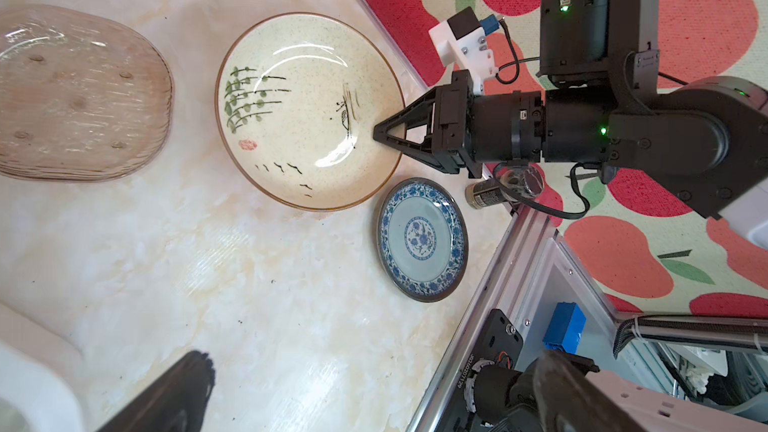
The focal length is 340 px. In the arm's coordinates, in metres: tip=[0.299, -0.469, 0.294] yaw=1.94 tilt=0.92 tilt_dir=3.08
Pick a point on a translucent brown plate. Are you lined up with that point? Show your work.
Translucent brown plate: at (53, 93)
Spot straight below the gripper: (228, 322)
Error right in the image ≈ -0.167 m
Error up in the image ≈ 0.180 m
Image right, in the arm's axes = (cos(yaw), sin(yaw)) = (cos(1.94), sin(1.94)) = (-0.361, 0.933)
Image up, in the arm's axes = (-sin(yaw), cos(yaw)) = (-0.933, -0.361)
Move = error right × image right + error up × image up = -0.167 × (-0.361, 0.933) + 0.180 × (-0.933, -0.361) = (-0.108, -0.221) m
Goal = tip + move = (0.299, -0.469) + (-0.108, -0.221) = (0.191, -0.690) m
Distance to move = √((-0.108)² + (-0.221)²) = 0.246 m
Lined up (within 0.02 m)? 0.246 ≥ 0.02, so no
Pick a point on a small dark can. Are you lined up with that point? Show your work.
Small dark can: at (486, 194)
Spot straight below the gripper: (228, 322)
Error right in the image ≈ 0.330 m
Error up in the image ≈ 0.154 m
Image right, in the arm's axes = (cos(yaw), sin(yaw)) = (cos(1.94), sin(1.94)) = (-0.361, 0.933)
Image up, in the arm's axes = (-sin(yaw), cos(yaw)) = (-0.933, -0.361)
Move = error right × image right + error up × image up = 0.330 × (-0.361, 0.933) + 0.154 × (-0.933, -0.361) = (-0.263, 0.252) m
Goal = tip + move = (0.299, -0.469) + (-0.263, 0.252) = (0.036, -0.217) m
Distance to move = √((-0.263)² + 0.252²) = 0.364 m
Lined up (within 0.02 m)? 0.364 ≥ 0.02, so no
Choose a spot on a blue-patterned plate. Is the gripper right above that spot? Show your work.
Blue-patterned plate: at (421, 238)
Spot straight below the gripper: (228, 322)
Error right in the image ≈ 0.235 m
Error up in the image ≈ 0.092 m
Image right, in the arm's axes = (cos(yaw), sin(yaw)) = (cos(1.94), sin(1.94)) = (-0.361, 0.933)
Image up, in the arm's axes = (-sin(yaw), cos(yaw)) = (-0.933, -0.361)
Move = error right × image right + error up × image up = 0.235 × (-0.361, 0.933) + 0.092 × (-0.933, -0.361) = (-0.171, 0.186) m
Goal = tip + move = (0.299, -0.469) + (-0.171, 0.186) = (0.128, -0.283) m
Distance to move = √((-0.171)² + 0.186²) = 0.253 m
Lined up (within 0.02 m)? 0.253 ≥ 0.02, so no
